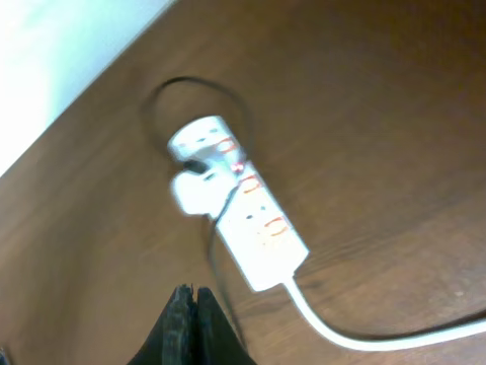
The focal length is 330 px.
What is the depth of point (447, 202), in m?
0.301
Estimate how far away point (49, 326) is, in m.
0.489
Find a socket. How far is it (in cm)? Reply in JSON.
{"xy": [256, 231], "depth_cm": 34.8}
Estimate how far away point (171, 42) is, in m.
0.473
